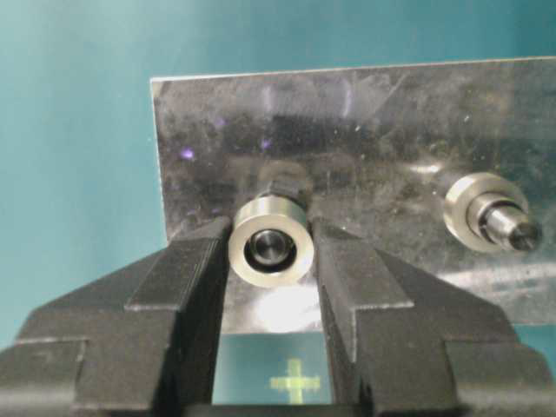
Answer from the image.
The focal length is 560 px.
Q: Checking: how far is the plate located at column 365, row 122 from my camera right now in m?
A: 0.205
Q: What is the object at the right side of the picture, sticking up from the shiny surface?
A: It is a round, stepped metal peg.
Q: Which is farther from the spot the photo was taken from, pixel column 122, row 360 or pixel column 68, row 90?
A: pixel column 68, row 90
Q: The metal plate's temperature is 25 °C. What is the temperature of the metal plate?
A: 25 °C
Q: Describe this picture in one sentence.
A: Dark gripper fingers hold a round metal ring against a shiny metal plate on a teal surface, with a stepped metal peg on the plate to the right.
Q: Out of pixel column 301, row 139 and pixel column 390, row 353, which one is the farther away?
A: pixel column 301, row 139
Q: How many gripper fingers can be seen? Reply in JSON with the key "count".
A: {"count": 2}
